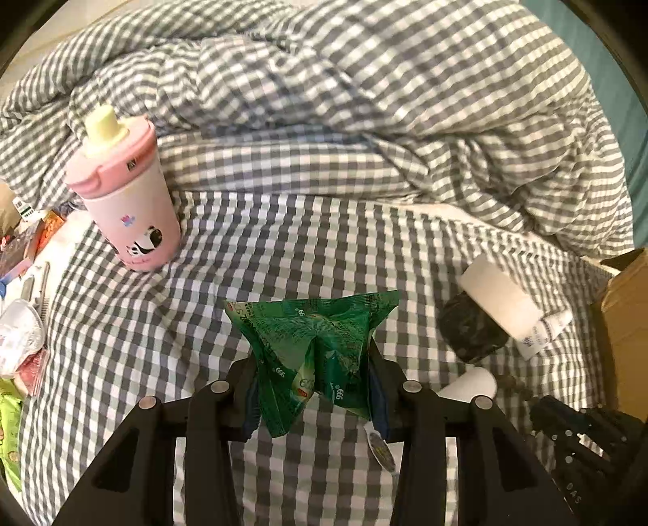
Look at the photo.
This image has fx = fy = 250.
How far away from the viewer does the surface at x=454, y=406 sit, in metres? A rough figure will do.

0.07 meters

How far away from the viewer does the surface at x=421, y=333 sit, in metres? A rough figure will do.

0.19 meters

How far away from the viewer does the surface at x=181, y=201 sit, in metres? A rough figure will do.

0.25 meters

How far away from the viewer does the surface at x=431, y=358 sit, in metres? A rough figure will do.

0.18 meters

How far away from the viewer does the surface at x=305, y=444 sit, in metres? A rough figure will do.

0.14 meters

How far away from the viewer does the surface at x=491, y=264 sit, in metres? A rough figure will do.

0.15 meters

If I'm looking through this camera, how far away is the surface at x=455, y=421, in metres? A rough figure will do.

0.06 meters

